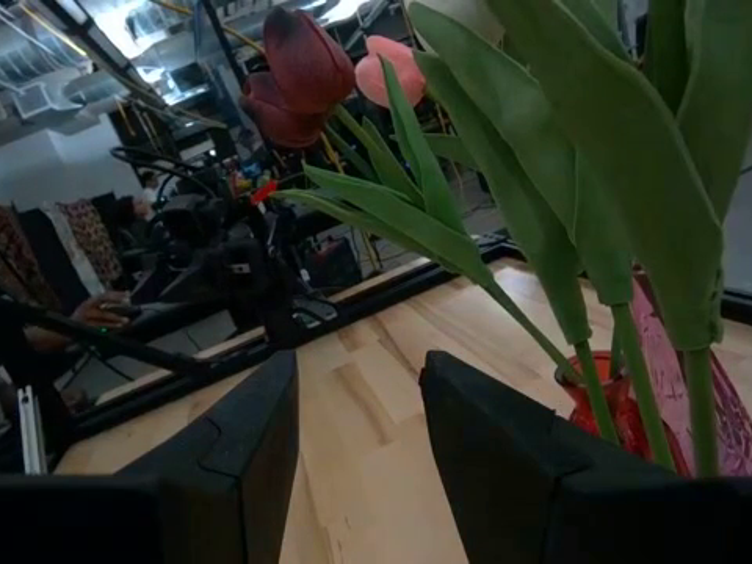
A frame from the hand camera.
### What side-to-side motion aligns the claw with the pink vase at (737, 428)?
It comes to 23.1 cm right.

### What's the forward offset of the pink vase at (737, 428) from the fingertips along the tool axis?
15.0 cm or so.

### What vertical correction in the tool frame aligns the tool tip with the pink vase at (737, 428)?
Should be 12.5 cm down.

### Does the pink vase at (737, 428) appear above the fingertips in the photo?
No.

